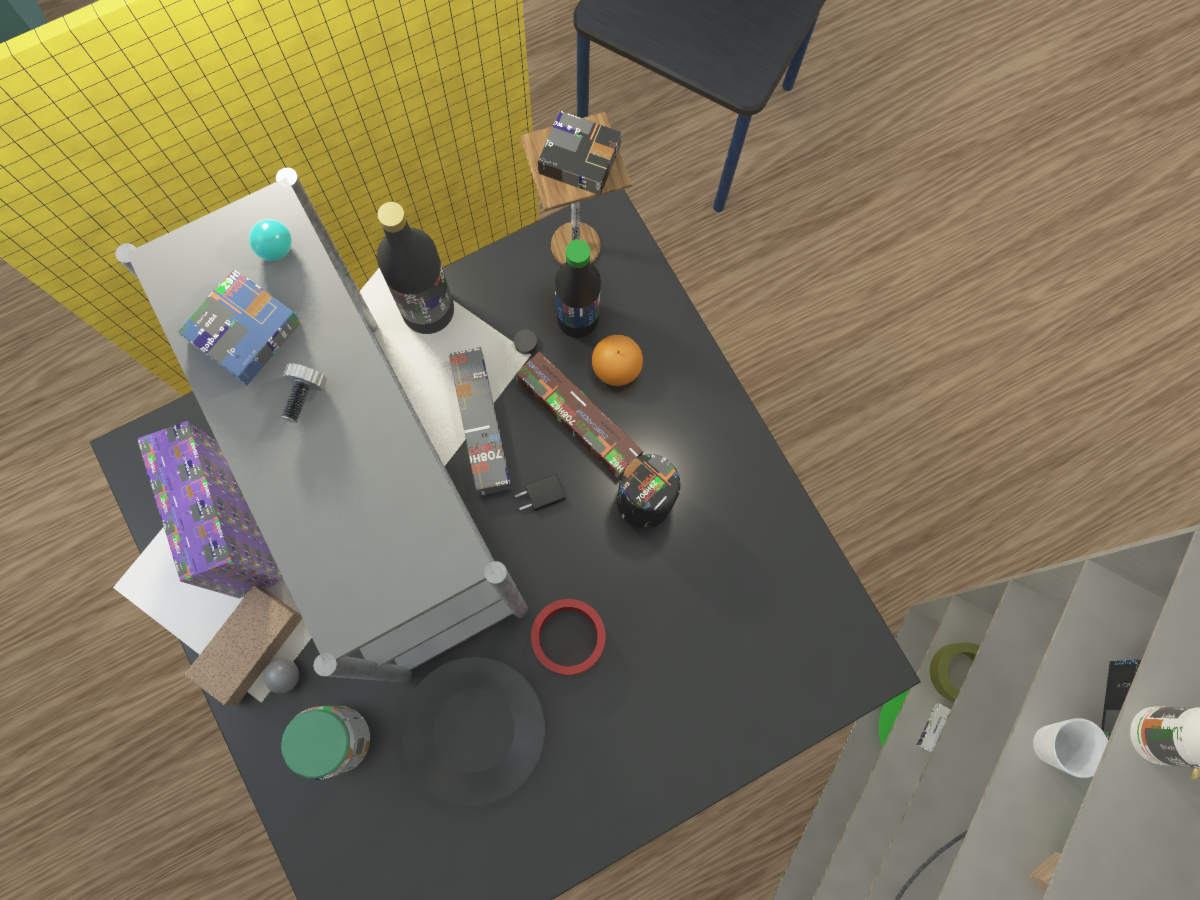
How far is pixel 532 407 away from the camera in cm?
145.5

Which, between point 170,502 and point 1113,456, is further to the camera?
point 1113,456

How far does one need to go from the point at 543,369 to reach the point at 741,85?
3.205ft

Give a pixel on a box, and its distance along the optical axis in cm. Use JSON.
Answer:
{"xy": [205, 513], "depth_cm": 119.5}

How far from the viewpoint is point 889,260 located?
250.4 cm

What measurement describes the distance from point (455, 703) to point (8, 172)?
0.912m

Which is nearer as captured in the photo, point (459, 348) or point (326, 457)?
point (326, 457)

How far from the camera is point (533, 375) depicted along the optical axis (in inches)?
56.21

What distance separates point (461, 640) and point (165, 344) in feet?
3.261

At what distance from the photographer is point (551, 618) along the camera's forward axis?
4.552 ft

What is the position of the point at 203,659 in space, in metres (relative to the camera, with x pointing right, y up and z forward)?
(-0.503, -0.266, 1.314)

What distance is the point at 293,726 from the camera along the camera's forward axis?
1230 millimetres

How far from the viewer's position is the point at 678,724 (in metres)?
1.359

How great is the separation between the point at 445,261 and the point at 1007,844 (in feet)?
5.098

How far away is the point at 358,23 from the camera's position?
4.736 feet

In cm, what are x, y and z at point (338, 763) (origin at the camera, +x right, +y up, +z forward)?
(-30.8, -37.0, 122.1)

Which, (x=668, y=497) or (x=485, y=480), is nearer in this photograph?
(x=668, y=497)

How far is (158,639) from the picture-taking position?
2.262 m
